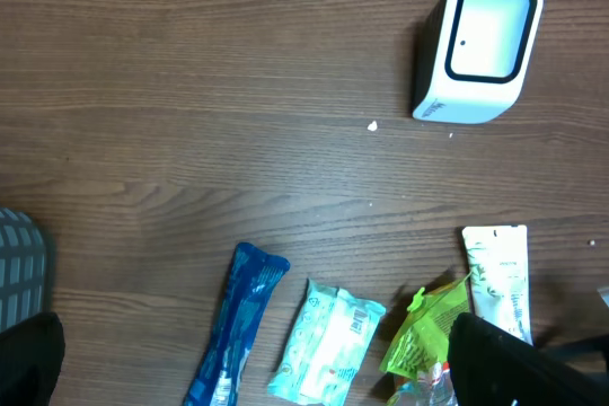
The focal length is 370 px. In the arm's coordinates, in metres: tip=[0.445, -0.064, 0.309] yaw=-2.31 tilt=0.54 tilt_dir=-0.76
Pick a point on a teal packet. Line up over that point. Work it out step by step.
Teal packet: at (337, 319)
Going straight down, the gripper lands at: (245, 260)
Error right in the image: about 0.095 m
Error up in the image: about -0.060 m
Image right, in the arm's axes = (cos(yaw), sin(yaw)) = (cos(-2.31), sin(-2.31)) = (-0.674, -0.739)
Image up, in the arm's axes = (-sin(yaw), cos(yaw)) = (0.739, -0.674)
Move = error right * image right + error up * image up = 0.095 * (-0.674, -0.739) + (-0.060) * (0.739, -0.674) = (-0.108, -0.030) m
New position = tip + move = (0.445, -0.064) + (-0.108, -0.030) = (0.337, -0.094) m
Length of the move = sqrt((-0.108)^2 + (-0.030)^2) = 0.112 m
Lined up already (within 0.02 m)? 0.112 >= 0.02, so no
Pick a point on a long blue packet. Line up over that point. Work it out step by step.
Long blue packet: at (261, 268)
Going straight down, the gripper lands at: (245, 260)
Error right in the image: about 0.016 m
Error up in the image: about -0.009 m
Image right, in the arm's axes = (cos(yaw), sin(yaw)) = (cos(-2.31), sin(-2.31)) = (-0.674, -0.739)
Image up, in the arm's axes = (-sin(yaw), cos(yaw)) = (0.739, -0.674)
Move = error right * image right + error up * image up = 0.016 * (-0.674, -0.739) + (-0.009) * (0.739, -0.674) = (-0.017, -0.006) m
New position = tip + move = (0.445, -0.064) + (-0.017, -0.006) = (0.428, -0.070) m
Length of the move = sqrt((-0.017)^2 + (-0.006)^2) = 0.018 m
Lined up already (within 0.02 m)? 0.018 < 0.02, so yes
